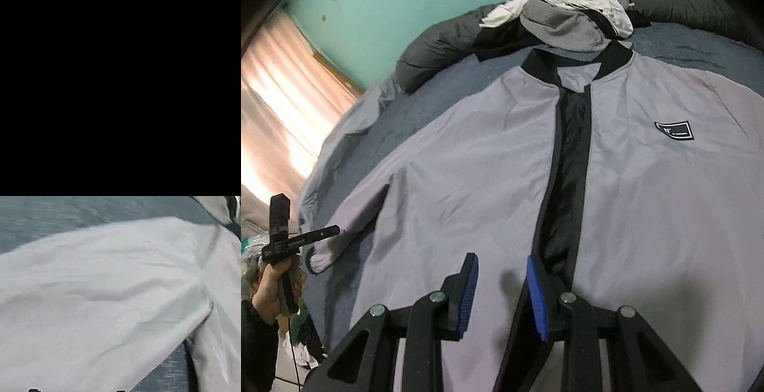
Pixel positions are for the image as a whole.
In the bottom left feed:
<question>does the surface at <49, 334> sit further than 0.3 metres away from the lens</question>
<answer>no</answer>
<question>Tell me the distance from the viewpoint to the surface at <62, 251>. In meters, please.</question>
<answer>around 0.21 metres</answer>
<question>The surface at <120, 361> or the surface at <66, 252>: which one is nearer the camera?</question>
<answer>the surface at <120, 361></answer>
<question>What's the camera depth reading for the surface at <235, 341> in meters?</question>
<answer>around 0.26 metres</answer>
<question>Which of the surface at <26, 347> and the surface at <179, 215> is the camera farther from?</question>
<answer>the surface at <179, 215></answer>
<question>I'm wondering how far the surface at <26, 347> is from the surface at <179, 215>. In meters, please.</question>
<answer>around 0.41 metres</answer>
<question>The surface at <235, 341> from the surface at <66, 252>, distance in meters?</question>
<answer>around 0.22 metres</answer>
